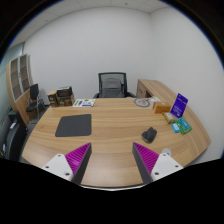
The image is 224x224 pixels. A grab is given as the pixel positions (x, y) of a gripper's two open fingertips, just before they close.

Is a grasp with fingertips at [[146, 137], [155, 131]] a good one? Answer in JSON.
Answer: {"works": false, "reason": "slips"}

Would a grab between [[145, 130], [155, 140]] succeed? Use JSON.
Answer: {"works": true}

